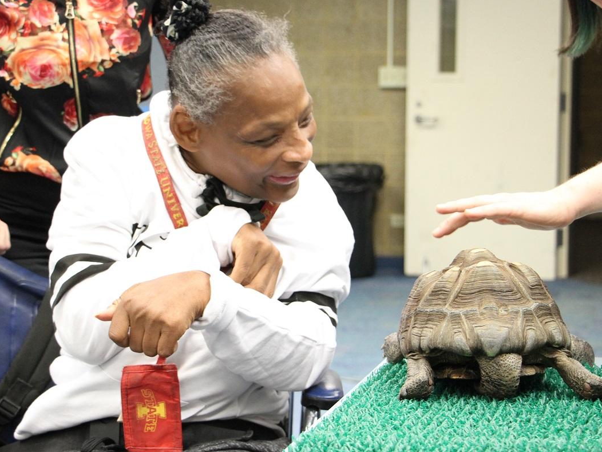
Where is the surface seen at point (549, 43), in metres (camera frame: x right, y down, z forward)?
(1.97, -1.45, 6.52)

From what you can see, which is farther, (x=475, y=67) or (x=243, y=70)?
(x=475, y=67)

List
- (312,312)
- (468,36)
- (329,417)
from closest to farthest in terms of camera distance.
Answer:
(329,417)
(312,312)
(468,36)

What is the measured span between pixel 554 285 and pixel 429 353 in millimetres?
5530

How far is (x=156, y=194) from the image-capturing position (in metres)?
1.55

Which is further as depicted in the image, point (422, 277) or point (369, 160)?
point (369, 160)

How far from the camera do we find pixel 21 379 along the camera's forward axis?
169cm

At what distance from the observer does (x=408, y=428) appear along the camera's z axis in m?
1.23

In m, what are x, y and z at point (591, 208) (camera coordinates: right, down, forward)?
(0.42, -0.02, 1.18)

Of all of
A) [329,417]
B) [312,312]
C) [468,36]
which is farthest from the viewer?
[468,36]

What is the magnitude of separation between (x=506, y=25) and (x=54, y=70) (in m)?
5.32

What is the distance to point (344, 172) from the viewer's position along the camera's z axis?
7.02 meters

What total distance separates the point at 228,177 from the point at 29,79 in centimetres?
63

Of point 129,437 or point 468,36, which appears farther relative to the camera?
point 468,36

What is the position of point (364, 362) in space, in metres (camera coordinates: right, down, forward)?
(0.34, 0.72, 4.34)

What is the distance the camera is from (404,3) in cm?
712

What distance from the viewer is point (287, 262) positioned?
1.58m

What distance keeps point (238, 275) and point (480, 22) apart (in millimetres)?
5644

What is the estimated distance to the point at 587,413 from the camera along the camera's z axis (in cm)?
129

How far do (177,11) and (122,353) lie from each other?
0.62 m

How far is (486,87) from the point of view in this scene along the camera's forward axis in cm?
667

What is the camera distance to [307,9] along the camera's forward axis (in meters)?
7.27

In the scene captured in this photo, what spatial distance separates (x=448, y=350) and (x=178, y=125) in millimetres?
622
